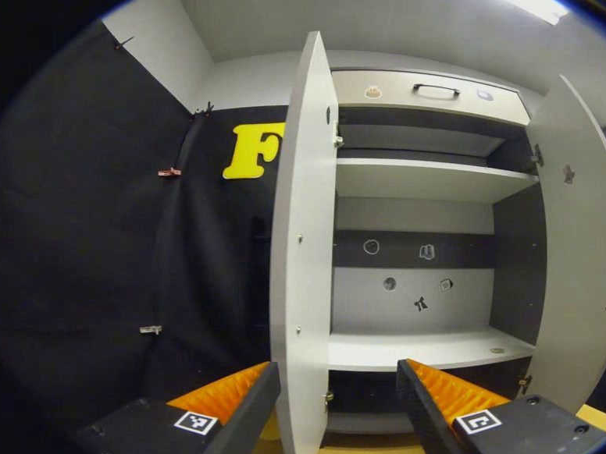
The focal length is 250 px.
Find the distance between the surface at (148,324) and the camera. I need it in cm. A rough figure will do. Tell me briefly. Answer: The depth of the surface at (148,324) is 77 centimeters.
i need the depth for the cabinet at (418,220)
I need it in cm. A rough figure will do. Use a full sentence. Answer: The range from the camera to the cabinet at (418,220) is 68 centimeters.
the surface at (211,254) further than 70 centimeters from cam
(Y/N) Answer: Y.
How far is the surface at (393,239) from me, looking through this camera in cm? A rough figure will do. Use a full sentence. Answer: The distance between the lens and the surface at (393,239) is 69 centimeters.
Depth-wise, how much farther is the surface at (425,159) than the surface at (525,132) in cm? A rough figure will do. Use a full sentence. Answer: The distance from the camera to the surface at (425,159) exceeds that to the surface at (525,132) by 31 centimeters.
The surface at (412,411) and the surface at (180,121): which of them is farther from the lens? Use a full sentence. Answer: Between the surface at (412,411) and the surface at (180,121), the more distant from the lens is the surface at (180,121).
